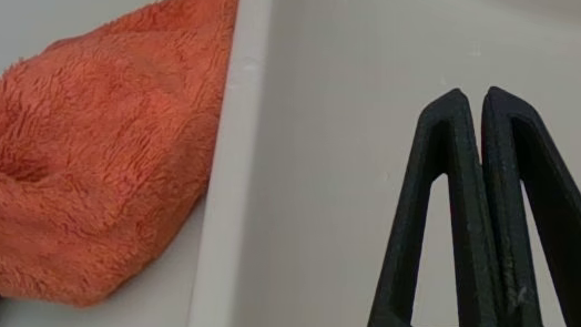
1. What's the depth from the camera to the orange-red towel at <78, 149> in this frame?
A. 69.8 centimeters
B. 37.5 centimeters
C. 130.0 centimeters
B. 37.5 centimeters
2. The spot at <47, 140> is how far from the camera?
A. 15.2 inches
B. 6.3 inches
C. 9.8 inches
A. 15.2 inches
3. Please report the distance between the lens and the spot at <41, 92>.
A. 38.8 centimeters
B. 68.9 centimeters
A. 38.8 centimeters
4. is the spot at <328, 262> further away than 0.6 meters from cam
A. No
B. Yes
A. No
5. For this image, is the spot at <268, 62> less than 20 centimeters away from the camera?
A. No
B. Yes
A. No
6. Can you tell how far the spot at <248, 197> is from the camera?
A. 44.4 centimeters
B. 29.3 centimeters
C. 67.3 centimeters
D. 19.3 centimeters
B. 29.3 centimeters
